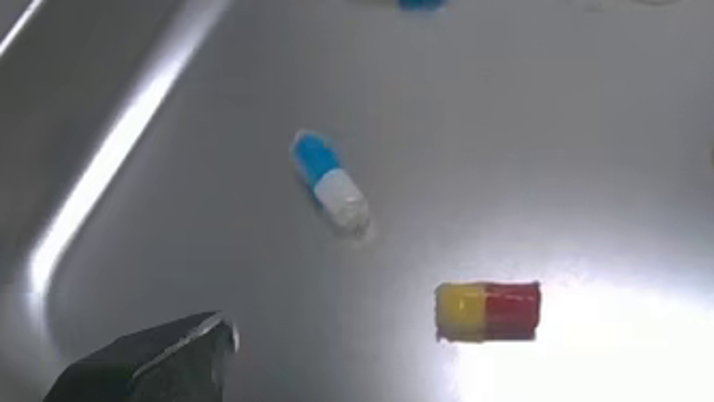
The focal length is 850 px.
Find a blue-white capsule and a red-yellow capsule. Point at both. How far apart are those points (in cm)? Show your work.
Blue-white capsule: at (332, 176), depth ≈ 15.6 cm
Red-yellow capsule: at (486, 308), depth ≈ 14.6 cm
Offset across the image ≈ 3.7 cm
Depth offset = 15.6 − 14.6 = 1.0 cm
Distance = √(offset across the image² + depth offset²) = √(3.7² + 1.0²) = 3.8 cm
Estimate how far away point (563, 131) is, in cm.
16.6
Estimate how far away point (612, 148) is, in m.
0.164
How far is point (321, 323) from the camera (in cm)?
15.0
